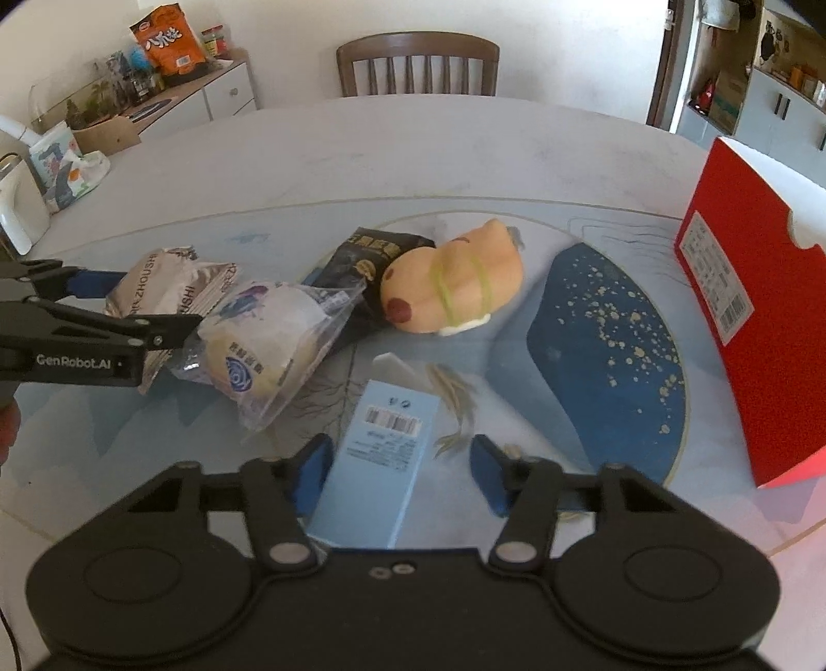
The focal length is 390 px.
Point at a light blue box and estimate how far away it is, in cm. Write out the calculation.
Pixel: (380, 454)
Edges: (335, 452), (415, 483)
Size in pixels = √((415 - 335)² + (483 - 452)²) = 86 px
Actual size ≈ 3.0 cm
Distance from the camera = focal length × actual size / size in pixels = 390 × 3.0 / 86 = 13.6 cm
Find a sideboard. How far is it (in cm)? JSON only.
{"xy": [176, 96], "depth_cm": 60.3}
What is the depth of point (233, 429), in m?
0.18
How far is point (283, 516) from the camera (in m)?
0.07
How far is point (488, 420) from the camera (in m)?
0.18
